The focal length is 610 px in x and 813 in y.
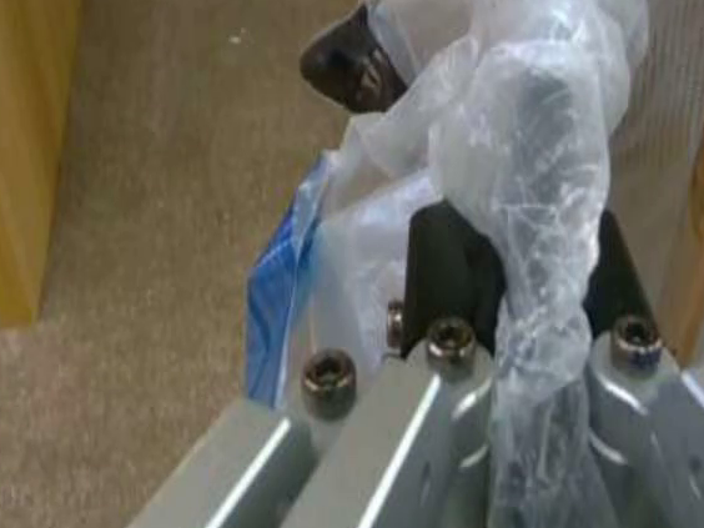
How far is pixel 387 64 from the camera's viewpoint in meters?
0.20

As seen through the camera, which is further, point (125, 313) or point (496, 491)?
point (125, 313)

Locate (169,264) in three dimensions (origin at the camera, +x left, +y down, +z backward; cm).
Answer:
(15.1, -0.2, -54.6)

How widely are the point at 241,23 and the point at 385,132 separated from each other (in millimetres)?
601

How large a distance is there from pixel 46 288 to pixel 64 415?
3.60 inches

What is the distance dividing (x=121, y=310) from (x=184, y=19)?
315 millimetres

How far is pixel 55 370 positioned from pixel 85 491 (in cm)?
8.0

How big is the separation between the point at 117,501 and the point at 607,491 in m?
0.41

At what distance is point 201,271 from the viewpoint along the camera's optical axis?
0.55 m

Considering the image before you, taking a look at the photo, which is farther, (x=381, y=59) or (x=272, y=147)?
(x=272, y=147)

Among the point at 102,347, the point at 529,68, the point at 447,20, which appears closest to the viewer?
the point at 529,68

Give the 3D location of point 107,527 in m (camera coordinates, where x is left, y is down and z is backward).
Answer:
(0.155, 0.127, -0.435)

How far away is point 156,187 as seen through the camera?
0.59 metres

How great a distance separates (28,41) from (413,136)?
44.1cm

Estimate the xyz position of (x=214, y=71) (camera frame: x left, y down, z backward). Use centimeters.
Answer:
(14.7, -15.8, -68.3)

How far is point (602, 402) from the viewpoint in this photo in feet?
0.31

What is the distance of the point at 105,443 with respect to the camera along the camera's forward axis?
1.519 ft

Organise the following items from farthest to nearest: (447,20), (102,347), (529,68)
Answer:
(102,347) > (447,20) > (529,68)

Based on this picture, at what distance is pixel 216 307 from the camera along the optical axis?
528 millimetres

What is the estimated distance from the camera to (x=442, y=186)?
138 mm

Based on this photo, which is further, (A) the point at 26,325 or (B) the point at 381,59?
(A) the point at 26,325

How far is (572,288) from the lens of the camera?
0.10 metres

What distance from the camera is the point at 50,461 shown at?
45.4cm
